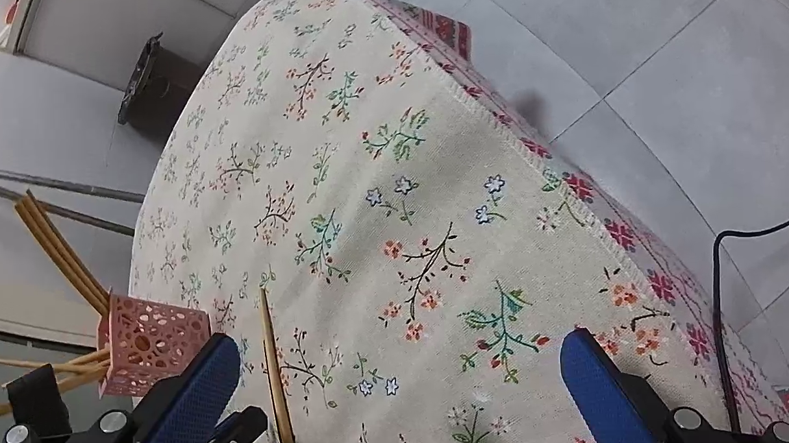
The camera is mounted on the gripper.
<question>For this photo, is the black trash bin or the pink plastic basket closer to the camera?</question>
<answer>the pink plastic basket</answer>
